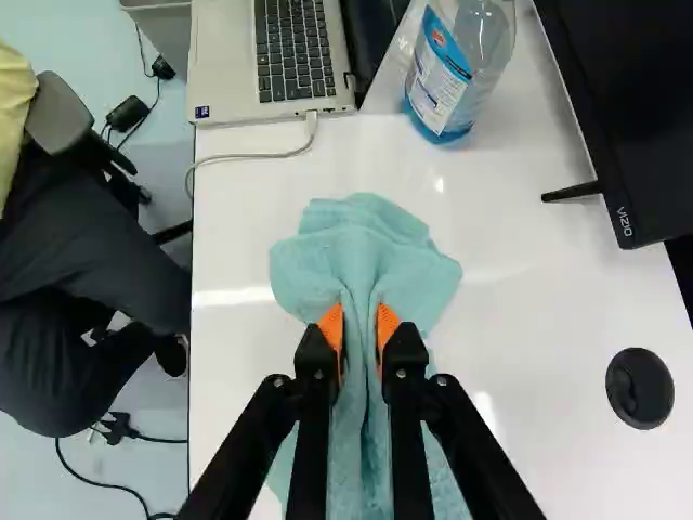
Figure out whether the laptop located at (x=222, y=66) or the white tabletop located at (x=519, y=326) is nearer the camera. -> The white tabletop
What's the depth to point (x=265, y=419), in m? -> Approximately 0.106m
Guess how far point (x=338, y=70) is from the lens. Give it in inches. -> Approximately 13.9in
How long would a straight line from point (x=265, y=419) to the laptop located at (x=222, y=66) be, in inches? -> Approximately 17.6in
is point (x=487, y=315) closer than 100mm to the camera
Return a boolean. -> False
